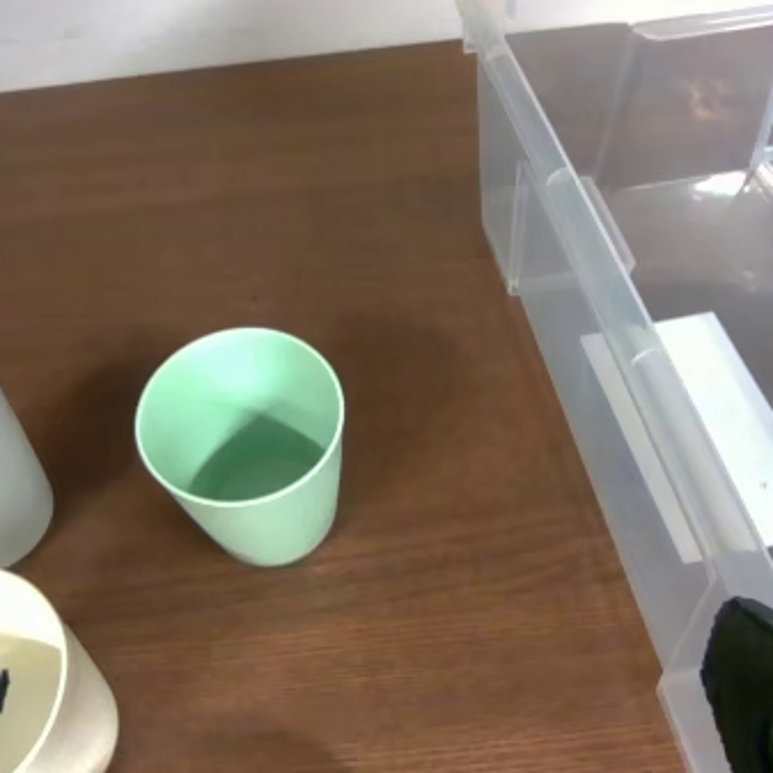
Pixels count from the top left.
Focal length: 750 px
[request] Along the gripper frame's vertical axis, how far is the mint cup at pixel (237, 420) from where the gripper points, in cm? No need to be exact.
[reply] It's 9 cm down.
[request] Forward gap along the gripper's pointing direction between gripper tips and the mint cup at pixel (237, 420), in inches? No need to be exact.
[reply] 9 in.
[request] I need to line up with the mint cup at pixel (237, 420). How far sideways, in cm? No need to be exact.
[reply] Should be 5 cm to the left.
